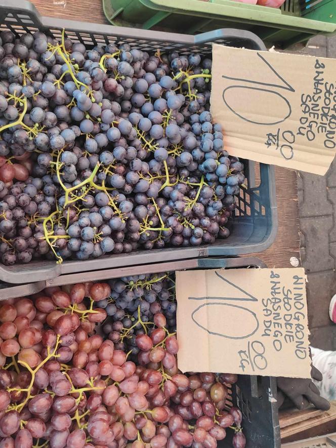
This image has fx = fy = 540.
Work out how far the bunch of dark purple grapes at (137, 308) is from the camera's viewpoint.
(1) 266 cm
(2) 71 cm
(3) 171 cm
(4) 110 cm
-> 2
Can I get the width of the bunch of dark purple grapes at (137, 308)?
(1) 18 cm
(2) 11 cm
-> 2
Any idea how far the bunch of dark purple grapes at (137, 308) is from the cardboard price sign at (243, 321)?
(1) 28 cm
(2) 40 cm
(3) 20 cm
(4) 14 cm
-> 4
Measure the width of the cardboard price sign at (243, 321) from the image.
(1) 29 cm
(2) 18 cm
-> 2
